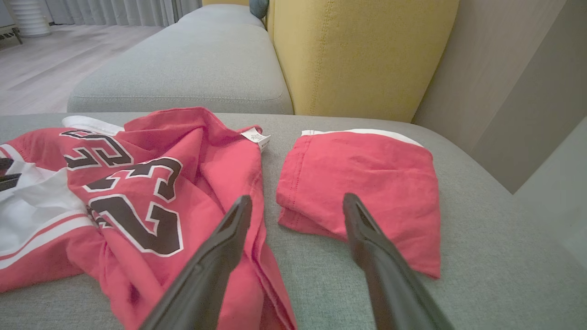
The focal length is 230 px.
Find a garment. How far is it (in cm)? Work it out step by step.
Location: (369, 163)
Opposite edges: (285, 160), (439, 214)
Apparent size = √((439 - 285)² + (214 - 160)²) = 163 px
Actual size ≈ 16.1 cm
Distance from the camera = focal length · actual size / apparent size = 230 · 16.1 / 163 = 22.7 cm
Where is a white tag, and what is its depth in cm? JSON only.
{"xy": [251, 134], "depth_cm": 29.7}
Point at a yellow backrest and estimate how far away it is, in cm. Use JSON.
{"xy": [359, 48], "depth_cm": 46.1}
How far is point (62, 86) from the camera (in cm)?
131.1
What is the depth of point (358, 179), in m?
0.222
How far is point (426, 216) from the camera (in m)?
0.209
